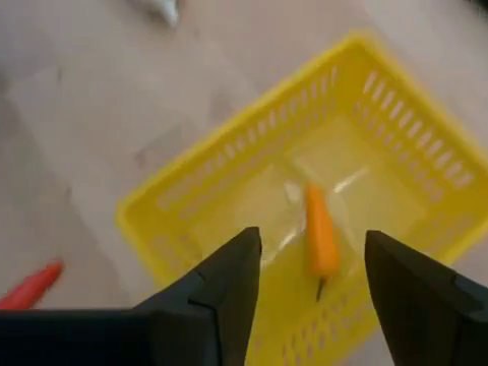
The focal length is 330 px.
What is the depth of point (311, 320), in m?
0.180
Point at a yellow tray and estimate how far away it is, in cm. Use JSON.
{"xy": [446, 153], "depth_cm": 16.1}
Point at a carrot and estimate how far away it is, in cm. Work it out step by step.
Location: (318, 242)
Opposite edges: (307, 241), (336, 239)
Size in the image = √((336 - 307)² + (241 - 239)²) = 29 px
Physical size ≈ 1.6 cm
Depth = focal length × physical size / size in the image = 330 × 1.6 / 29 = 18.2 cm
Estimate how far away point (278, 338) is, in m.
0.184
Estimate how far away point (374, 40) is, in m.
0.225
